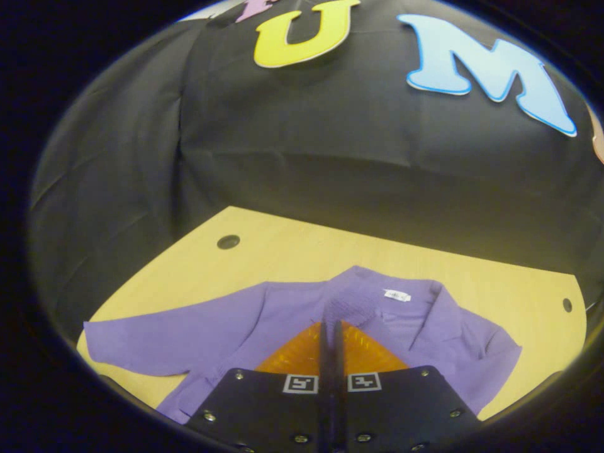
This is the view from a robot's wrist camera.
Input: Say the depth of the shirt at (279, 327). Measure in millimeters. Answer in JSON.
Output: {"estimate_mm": 236}
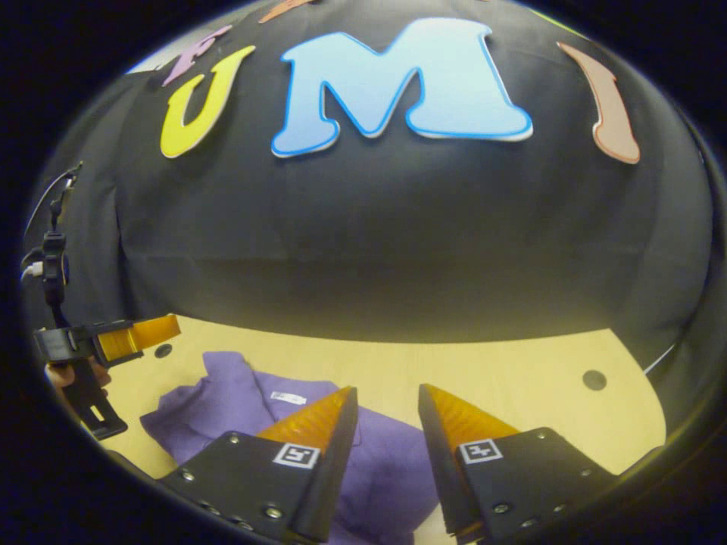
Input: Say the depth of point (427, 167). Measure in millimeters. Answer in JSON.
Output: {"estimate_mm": 255}
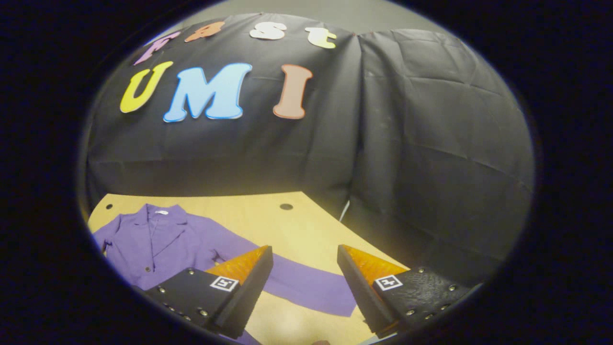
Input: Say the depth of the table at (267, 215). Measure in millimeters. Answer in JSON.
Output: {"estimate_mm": 456}
